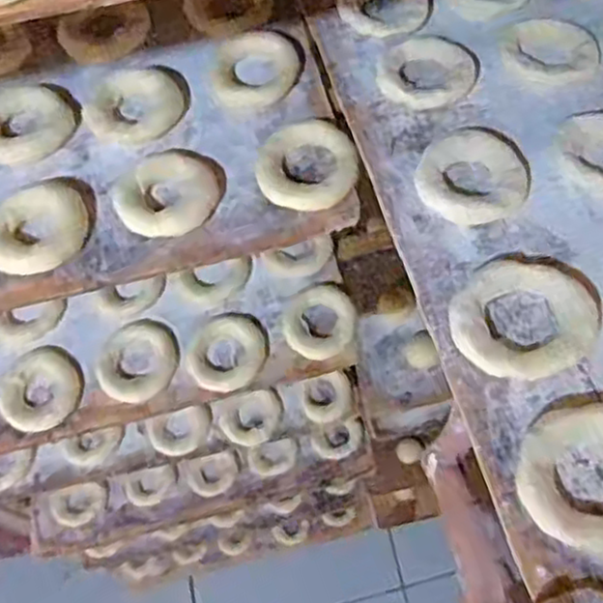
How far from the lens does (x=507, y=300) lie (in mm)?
360

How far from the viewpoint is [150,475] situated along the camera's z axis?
93.4cm

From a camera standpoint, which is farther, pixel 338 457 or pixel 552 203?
pixel 338 457

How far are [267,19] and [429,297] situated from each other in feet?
0.84

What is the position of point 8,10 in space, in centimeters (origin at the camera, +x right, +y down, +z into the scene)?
(-10.1, -10.1, 24.7)

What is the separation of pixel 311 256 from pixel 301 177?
0.20 meters

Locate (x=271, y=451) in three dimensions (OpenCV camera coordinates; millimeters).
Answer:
(-36, 183, 920)

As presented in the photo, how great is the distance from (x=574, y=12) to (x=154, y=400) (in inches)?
17.08

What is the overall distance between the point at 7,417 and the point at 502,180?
1.420ft

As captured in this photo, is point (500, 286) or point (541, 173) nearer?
point (500, 286)

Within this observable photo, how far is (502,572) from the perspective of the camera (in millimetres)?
315

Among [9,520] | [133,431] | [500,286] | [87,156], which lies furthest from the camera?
[9,520]

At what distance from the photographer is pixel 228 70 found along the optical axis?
0.48 meters

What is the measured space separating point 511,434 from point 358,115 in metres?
0.21

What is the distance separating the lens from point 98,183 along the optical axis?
44.8 centimetres

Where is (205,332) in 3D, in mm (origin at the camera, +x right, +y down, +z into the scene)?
(-80, 25, 618)

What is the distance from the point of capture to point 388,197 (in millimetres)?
399

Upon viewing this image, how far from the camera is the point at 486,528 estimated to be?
323 mm

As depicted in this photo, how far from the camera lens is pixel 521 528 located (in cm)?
30.7

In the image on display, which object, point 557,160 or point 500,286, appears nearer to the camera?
point 500,286

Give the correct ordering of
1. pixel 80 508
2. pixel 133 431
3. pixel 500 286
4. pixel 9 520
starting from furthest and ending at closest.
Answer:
1. pixel 9 520
2. pixel 80 508
3. pixel 133 431
4. pixel 500 286

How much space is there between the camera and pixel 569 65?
43.8 cm

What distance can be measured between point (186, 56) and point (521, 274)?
0.928ft
